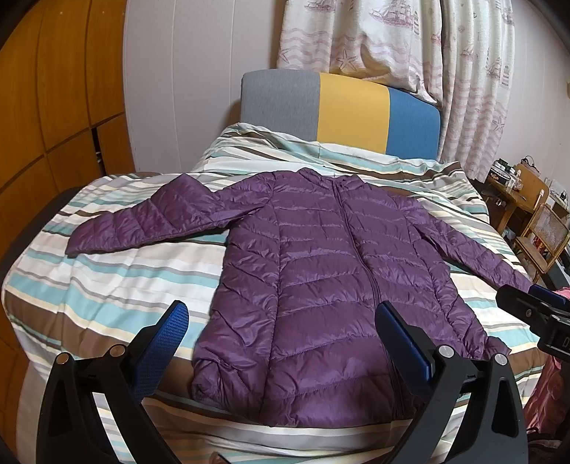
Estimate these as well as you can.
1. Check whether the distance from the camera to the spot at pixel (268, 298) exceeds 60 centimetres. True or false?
false
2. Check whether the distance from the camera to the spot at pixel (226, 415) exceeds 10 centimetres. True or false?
true
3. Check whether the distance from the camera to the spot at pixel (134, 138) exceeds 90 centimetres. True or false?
true
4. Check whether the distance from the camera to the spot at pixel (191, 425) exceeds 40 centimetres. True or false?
false
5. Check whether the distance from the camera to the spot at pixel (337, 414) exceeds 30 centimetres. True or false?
false
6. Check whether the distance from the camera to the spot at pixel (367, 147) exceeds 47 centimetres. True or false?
true
